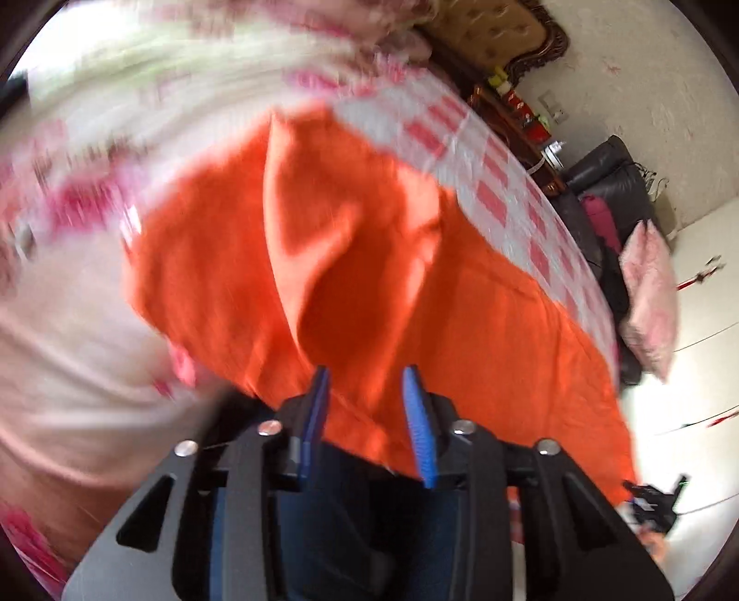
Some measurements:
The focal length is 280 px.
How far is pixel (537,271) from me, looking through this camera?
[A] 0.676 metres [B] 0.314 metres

B

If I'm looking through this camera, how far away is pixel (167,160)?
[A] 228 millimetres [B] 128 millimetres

A

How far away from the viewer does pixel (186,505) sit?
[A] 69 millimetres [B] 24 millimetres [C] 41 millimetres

C

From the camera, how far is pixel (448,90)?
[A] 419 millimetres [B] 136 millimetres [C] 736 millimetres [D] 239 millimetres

A

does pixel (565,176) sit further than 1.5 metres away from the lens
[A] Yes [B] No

B

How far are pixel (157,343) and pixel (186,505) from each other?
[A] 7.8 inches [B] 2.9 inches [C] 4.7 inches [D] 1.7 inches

A

